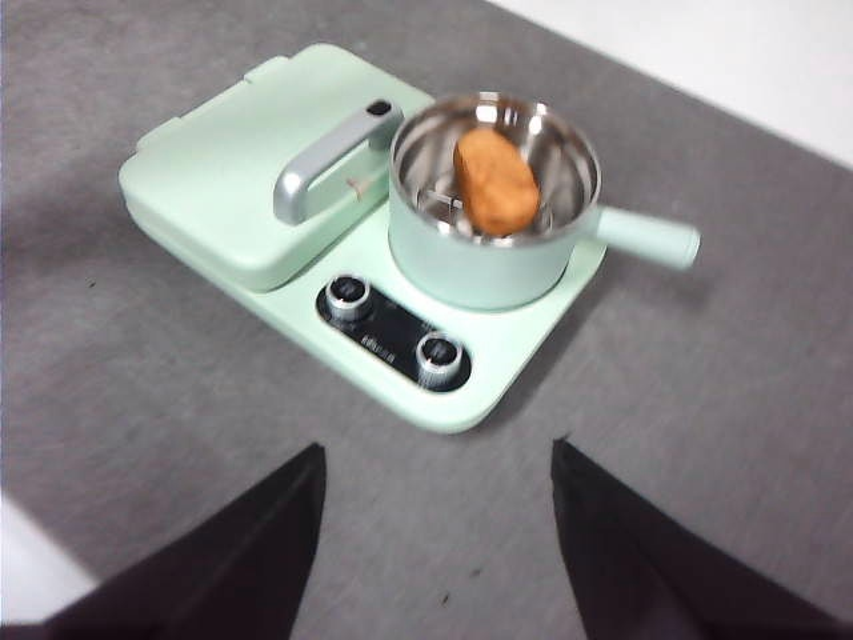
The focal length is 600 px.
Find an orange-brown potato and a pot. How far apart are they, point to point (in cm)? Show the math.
Orange-brown potato: at (496, 182), depth ≈ 43.5 cm
Pot: at (491, 247), depth ≈ 40.4 cm
Gap in the image plane ≈ 5.1 cm
Depth gap = 43.5 - 40.4 = 3.1 cm
Distance = √(gap in the image plane² + depth gap²) = √(5.1² + 3.1²) = 6.0 cm
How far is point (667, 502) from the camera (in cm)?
45.6
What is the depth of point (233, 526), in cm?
8.7
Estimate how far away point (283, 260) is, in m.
0.450
